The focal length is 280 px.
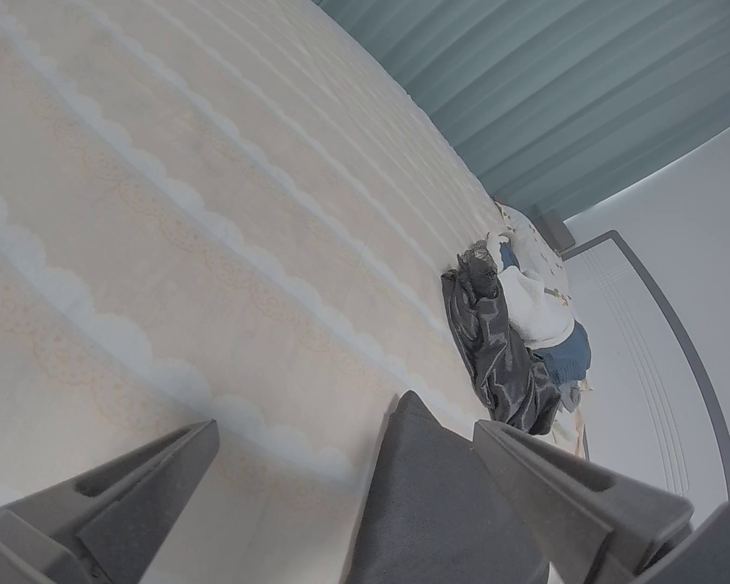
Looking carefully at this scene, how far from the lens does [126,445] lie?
0.226 feet

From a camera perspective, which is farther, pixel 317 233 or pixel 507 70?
pixel 507 70

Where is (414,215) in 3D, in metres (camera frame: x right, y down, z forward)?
(0.063, -0.098, 0.348)

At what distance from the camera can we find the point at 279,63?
0.901 ft

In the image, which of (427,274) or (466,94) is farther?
(466,94)

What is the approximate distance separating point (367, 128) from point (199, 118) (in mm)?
280

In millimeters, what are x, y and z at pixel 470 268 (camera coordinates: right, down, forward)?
(120, -26, 306)

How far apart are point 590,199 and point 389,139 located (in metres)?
1.559

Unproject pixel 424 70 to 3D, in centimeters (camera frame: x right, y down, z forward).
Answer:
(30.0, -105.0, 110.1)

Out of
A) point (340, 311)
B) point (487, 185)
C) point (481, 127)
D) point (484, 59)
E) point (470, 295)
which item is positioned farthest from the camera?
point (487, 185)

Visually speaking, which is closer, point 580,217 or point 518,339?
point 518,339

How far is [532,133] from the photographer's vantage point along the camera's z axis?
1.179 m

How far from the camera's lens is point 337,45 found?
54.5 cm

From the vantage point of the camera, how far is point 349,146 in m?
0.299

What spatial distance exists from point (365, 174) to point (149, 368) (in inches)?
10.84

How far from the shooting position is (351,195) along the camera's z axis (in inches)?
9.95

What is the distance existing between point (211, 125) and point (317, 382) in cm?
18.4

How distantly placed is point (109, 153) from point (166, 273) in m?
0.077

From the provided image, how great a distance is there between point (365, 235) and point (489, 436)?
0.189 m

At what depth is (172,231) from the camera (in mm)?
114

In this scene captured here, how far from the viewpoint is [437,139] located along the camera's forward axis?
823 millimetres

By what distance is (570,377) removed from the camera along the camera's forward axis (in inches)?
17.38

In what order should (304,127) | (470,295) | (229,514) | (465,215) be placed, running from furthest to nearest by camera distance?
(465,215) > (470,295) > (304,127) > (229,514)
